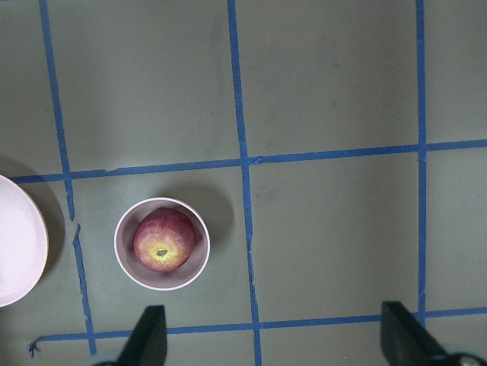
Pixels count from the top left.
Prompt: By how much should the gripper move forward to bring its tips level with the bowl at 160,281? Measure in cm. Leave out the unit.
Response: 29.0

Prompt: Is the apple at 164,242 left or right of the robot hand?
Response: left

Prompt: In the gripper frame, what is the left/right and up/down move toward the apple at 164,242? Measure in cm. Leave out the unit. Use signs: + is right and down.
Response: (-11.2, 4.0)

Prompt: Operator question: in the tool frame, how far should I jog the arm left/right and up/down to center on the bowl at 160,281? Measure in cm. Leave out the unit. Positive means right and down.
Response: (-12.5, 10.0)

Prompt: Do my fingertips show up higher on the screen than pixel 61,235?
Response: no

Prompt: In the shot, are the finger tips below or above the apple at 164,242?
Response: below

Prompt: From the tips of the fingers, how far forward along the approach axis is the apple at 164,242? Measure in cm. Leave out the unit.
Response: 26.4

